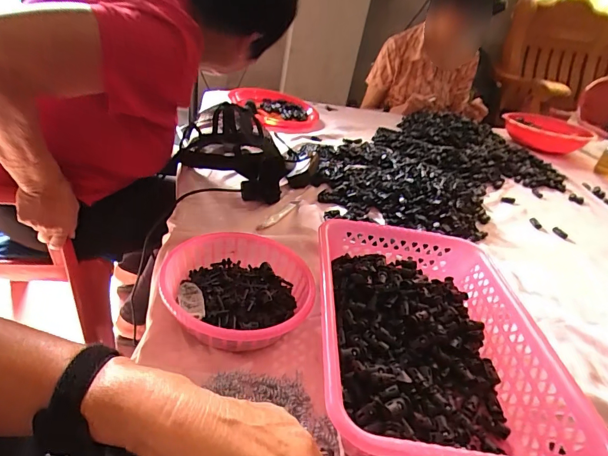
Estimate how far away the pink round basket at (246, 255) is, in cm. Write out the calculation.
Opposite edges: (158, 291), (315, 291)
Physical span: about 18.2 cm
Span in pixels = 315 - 158 = 157 px
Focal length: about 390 px
Distance = focal length * physical span / span in pixels = 390 * 18.2 / 157 = 45.2 cm
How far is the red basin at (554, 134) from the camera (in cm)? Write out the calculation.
Opposite edges: (504, 120), (594, 138)
Physical span: about 28.4 cm
Span in pixels = sqrt((594 - 504)^2 + (138 - 120)^2) = 92 px
Distance = focal length * physical span / span in pixels = 390 * 28.4 / 92 = 120.4 cm
